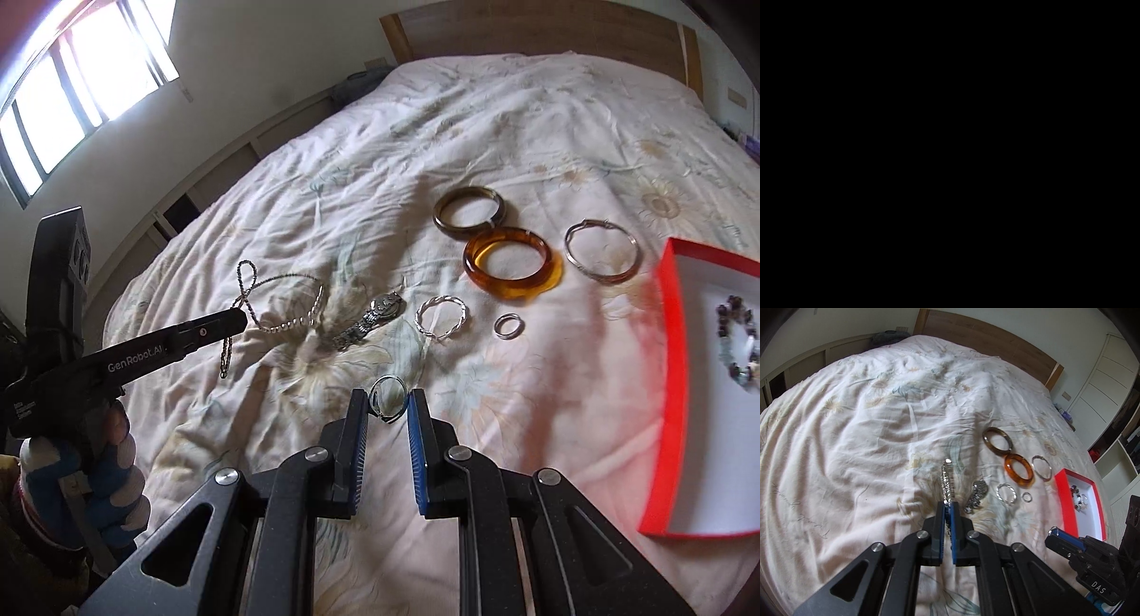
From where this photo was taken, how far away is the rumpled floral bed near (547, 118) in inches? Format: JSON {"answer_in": 14.8}
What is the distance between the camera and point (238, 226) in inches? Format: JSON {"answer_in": 17.2}
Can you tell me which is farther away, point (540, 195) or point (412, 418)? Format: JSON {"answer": "point (540, 195)"}
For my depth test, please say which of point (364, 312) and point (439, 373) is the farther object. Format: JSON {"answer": "point (364, 312)"}
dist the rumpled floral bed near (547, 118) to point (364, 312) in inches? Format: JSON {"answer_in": 19.5}
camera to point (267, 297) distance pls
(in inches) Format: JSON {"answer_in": 10.4}
